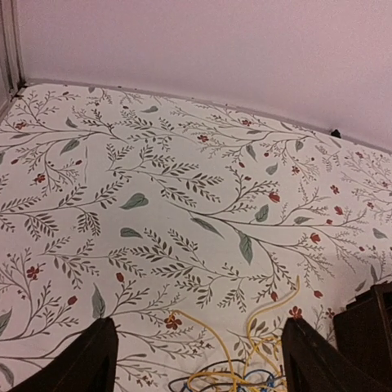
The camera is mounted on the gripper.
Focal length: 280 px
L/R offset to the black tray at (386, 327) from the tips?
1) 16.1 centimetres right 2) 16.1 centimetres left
1) 16.1 centimetres right

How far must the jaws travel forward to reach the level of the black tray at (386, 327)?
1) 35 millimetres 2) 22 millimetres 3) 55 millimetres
3) 55 millimetres

